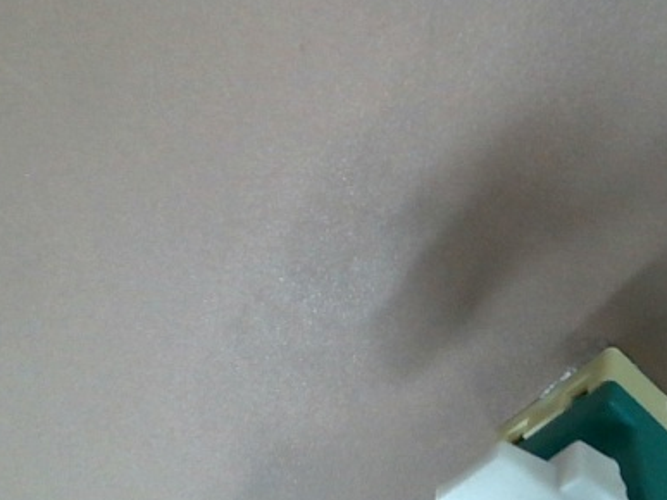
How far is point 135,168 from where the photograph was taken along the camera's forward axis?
198mm

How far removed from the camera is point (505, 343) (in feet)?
0.56

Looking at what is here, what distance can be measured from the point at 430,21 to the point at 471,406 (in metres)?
0.10

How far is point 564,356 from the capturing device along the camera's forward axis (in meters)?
0.16

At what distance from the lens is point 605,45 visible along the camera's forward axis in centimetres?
13.6

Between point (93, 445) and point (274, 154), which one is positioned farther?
point (93, 445)

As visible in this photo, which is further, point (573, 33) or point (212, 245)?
point (212, 245)

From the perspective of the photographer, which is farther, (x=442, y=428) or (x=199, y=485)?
(x=199, y=485)

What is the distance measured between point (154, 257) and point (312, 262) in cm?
5.3

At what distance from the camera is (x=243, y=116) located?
178 mm

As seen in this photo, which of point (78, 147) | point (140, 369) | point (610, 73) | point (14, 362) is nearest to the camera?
point (610, 73)

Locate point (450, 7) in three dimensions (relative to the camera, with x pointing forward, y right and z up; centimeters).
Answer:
(14.7, 2.6, 5.3)

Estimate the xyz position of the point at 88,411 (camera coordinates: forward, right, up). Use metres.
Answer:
(0.246, -0.087, -0.058)

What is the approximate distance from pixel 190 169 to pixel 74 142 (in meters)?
0.04

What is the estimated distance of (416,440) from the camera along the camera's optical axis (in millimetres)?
192

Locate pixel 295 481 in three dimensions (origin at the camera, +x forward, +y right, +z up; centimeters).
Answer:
(21.8, -1.2, -7.6)

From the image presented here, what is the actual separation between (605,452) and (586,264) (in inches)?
1.73

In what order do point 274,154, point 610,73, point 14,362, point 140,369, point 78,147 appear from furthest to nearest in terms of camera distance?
point 14,362
point 140,369
point 78,147
point 274,154
point 610,73

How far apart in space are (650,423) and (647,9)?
8.9 centimetres

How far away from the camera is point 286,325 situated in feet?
0.64

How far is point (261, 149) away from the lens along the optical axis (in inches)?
7.04

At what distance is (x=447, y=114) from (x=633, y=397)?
78mm

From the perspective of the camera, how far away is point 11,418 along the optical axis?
0.873 ft
